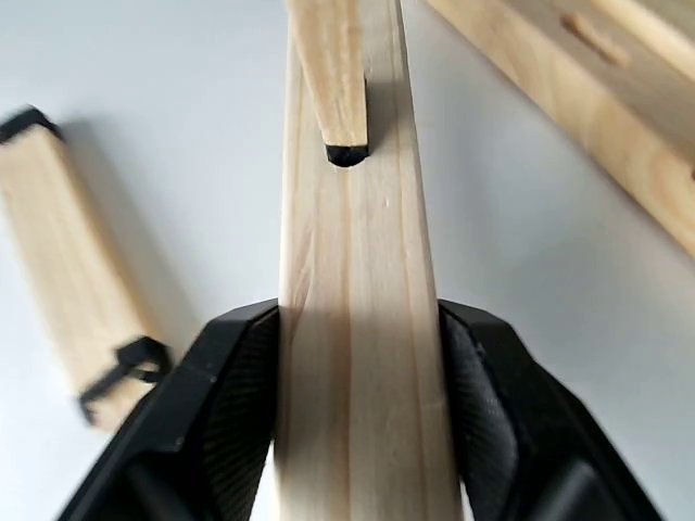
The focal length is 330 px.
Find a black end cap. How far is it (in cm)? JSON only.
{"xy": [343, 156], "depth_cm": 9.4}
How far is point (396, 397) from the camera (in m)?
0.074
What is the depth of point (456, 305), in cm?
8.6
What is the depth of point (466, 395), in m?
0.066
